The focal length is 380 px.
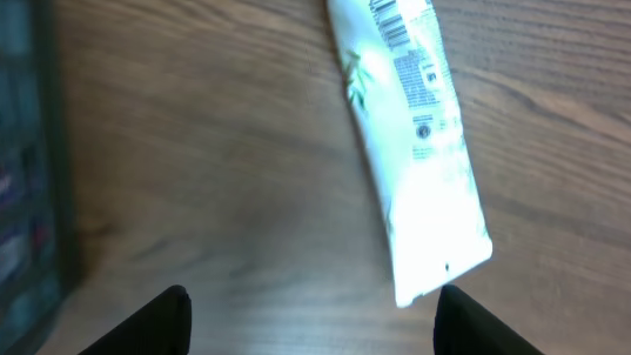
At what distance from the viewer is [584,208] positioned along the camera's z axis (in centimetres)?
25.6

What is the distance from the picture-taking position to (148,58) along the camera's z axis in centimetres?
23.9

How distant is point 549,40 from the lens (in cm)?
23.8

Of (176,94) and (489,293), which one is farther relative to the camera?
(489,293)

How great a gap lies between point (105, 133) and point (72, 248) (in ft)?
0.28

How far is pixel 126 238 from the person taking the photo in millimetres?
259

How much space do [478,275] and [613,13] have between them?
0.18 m

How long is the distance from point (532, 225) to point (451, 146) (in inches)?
3.97

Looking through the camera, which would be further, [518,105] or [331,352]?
[331,352]

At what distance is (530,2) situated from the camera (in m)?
0.23

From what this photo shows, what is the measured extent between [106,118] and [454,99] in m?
0.21

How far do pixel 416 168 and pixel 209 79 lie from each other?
0.457 ft

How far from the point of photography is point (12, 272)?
0.637ft

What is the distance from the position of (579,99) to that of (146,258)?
1.000 ft

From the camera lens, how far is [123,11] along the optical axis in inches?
9.20

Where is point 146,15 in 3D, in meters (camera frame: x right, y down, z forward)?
(-0.106, -0.102, 0.234)

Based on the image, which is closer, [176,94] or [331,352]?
[176,94]

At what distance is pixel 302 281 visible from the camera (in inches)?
10.42

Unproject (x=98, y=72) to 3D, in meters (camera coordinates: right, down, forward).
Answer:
(-0.140, -0.068, 0.240)

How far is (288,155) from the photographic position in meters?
0.25

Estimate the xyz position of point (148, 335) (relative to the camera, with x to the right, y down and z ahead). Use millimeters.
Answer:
(-32, 30, 71)
